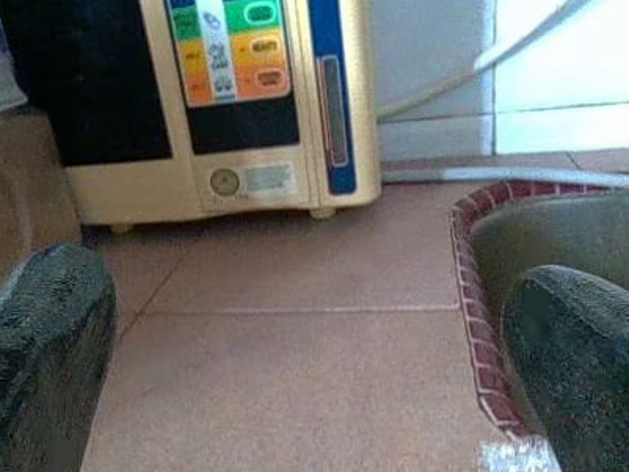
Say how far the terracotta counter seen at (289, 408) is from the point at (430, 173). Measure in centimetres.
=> 29.3
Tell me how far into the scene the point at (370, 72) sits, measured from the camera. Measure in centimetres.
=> 41.2
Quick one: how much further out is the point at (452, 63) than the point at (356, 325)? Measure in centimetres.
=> 21.4
